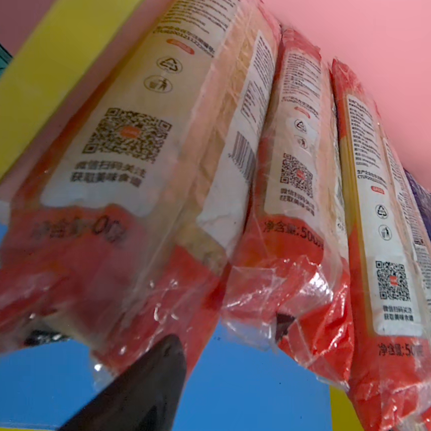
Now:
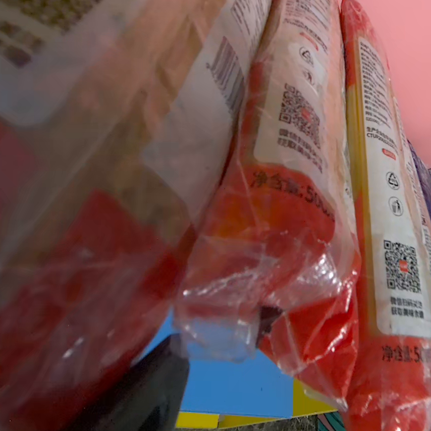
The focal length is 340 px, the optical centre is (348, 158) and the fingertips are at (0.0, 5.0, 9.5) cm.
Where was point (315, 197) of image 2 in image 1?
[308, 233]
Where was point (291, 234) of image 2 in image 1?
[292, 261]
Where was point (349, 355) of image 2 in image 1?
[348, 349]
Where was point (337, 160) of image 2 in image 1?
[329, 203]
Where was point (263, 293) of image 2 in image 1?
[277, 303]
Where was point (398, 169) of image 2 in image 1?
[387, 201]
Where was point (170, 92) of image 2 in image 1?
[208, 179]
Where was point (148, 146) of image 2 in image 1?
[200, 215]
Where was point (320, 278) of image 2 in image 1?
[316, 290]
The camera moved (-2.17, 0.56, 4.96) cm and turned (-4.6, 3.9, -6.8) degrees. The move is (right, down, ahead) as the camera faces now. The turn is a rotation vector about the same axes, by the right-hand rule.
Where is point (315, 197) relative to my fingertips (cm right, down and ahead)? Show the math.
In image 1: (308, 233)
Lens distortion: small
Corrected for the turn = (308, 233) rotated by (4.6, -3.9, 6.8) degrees = (278, 199)
Shift in x = 278 - 315 = -37 px
Pixels from centre = 278 - 348 = -70 px
Depth = (focal length * move right - pixels from centre * move ahead) / shift = (340 * (-2.17) - (-70) * 4.96) / (-37) = (-737.8 - (-347.2)) / (-37) = -390.6 / (-37) = 10.6 cm
Right of the camera = (x - centre x) * depth / focal length = (315 - 348) * 10.6 / 340 = -1.0 cm
Down from the camera = (y - centre y) * depth / focal length = (197 - 158) * 10.6 / 340 = 1.2 cm
Offset = (right, down, depth) - fingertips = (-1.0, 1.2, 10.6) - (0.0, 5.0, 9.5) = (-1.0, -3.8, 1.1) cm
If I closed now, would that point be between the fingertips? no
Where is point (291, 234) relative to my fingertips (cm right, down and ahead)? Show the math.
In image 1: (292, 261)
Lens distortion: small
Corrected for the turn = (292, 261) rotated by (4.6, -3.9, 6.8) degrees = (259, 225)
Shift in x = 259 - 291 = -32 px
Pixels from centre = 259 - 348 = -89 px
Depth = (focal length * move right - pixels from centre * move ahead) / shift = (340 * (-2.17) - (-89) * 4.96) / (-32) = (-737.8 - (-441.44)) / (-32) = -296.36 / (-32) = 9.3 cm
Right of the camera = (x - centre x) * depth / focal length = (291 - 348) * 9.3 / 340 = -1.6 cm
Down from the camera = (y - centre y) * depth / focal length = (234 - 158) * 9.3 / 340 = 2.1 cm
Offset = (right, down, depth) - fingertips = (-1.6, 2.1, 9.3) - (0.0, 5.0, 9.5) = (-1.6, -2.9, -0.2) cm
If I closed now, would that point be between the fingertips? no
